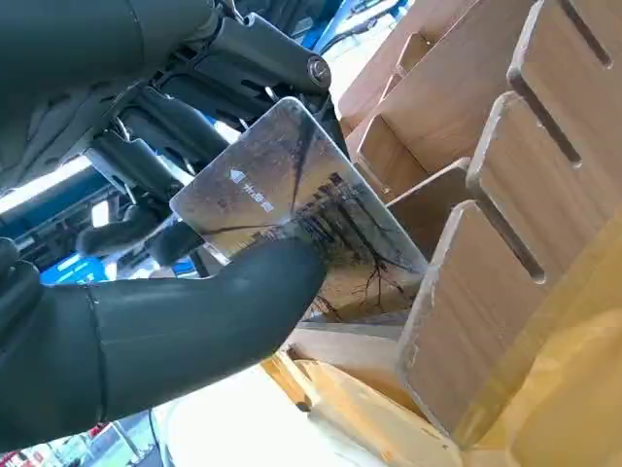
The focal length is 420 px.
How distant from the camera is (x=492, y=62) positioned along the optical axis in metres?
0.164

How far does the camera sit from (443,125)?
0.642 feet

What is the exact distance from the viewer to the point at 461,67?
17.3 cm

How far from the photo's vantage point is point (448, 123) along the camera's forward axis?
0.193 metres

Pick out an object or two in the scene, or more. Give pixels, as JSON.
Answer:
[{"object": "wooden organizer", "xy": [505, 215]}, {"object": "card", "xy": [292, 199]}]

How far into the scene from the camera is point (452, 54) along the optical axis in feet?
0.564

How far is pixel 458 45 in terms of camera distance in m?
0.169
